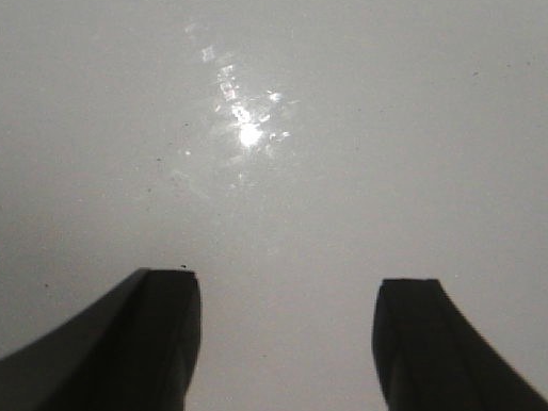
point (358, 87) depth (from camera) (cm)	34.5
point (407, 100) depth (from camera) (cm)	34.2
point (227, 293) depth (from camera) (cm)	29.3
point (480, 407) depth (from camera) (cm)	7.8
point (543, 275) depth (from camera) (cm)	29.9
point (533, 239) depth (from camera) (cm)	30.7
